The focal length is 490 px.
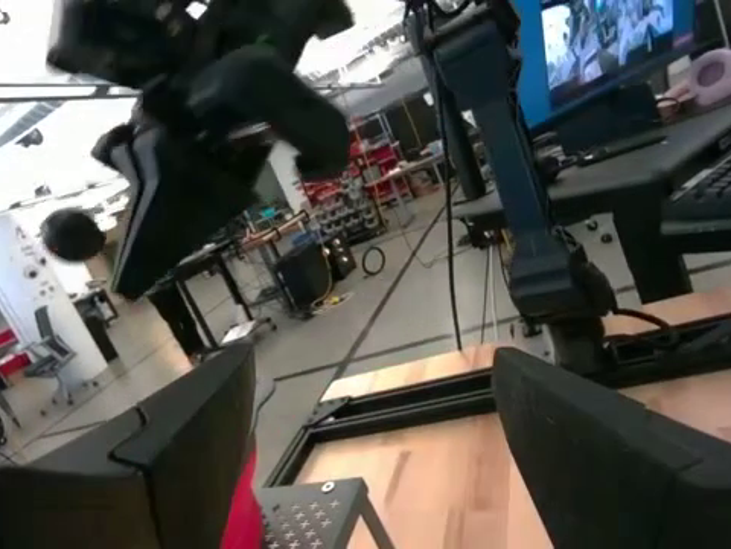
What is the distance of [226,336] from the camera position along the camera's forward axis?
4.410m

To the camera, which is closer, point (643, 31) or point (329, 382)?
point (643, 31)

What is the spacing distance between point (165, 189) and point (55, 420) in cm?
499.6

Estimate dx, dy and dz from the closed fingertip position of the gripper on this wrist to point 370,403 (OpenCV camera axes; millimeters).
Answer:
(4, 161, 586)

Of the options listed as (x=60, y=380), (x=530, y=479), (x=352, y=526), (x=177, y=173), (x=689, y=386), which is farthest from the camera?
(x=60, y=380)

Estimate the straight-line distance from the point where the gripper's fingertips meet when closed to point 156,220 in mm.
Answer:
159

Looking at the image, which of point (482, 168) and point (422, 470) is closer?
point (422, 470)

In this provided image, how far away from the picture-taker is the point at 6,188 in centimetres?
423.4

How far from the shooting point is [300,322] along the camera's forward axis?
4325 mm

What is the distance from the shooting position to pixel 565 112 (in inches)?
34.79

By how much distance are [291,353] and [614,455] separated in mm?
3727

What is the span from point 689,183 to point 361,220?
4.755m

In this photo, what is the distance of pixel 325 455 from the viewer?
63.8cm

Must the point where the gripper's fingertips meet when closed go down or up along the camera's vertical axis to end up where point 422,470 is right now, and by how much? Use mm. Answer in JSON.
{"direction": "down", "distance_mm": 191}

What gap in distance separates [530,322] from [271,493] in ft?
1.110

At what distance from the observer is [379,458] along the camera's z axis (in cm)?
58.5

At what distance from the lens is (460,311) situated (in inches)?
123.94

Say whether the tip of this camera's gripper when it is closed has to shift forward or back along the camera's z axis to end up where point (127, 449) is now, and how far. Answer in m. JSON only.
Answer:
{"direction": "back", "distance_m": 0.051}

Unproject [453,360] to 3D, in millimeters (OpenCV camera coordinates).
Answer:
(126, 126, 732)

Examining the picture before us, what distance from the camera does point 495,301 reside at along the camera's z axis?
308.1 cm

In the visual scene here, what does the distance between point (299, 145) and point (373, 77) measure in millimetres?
5192

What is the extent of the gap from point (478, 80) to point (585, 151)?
582mm

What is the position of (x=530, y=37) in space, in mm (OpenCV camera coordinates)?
(260, -375, 800)

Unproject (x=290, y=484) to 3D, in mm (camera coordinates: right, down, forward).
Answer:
(-95, 262, 608)

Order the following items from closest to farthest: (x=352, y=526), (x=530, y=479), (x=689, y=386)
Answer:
1. (x=530, y=479)
2. (x=352, y=526)
3. (x=689, y=386)

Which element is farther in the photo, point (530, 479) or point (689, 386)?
point (689, 386)

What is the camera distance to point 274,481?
594 mm
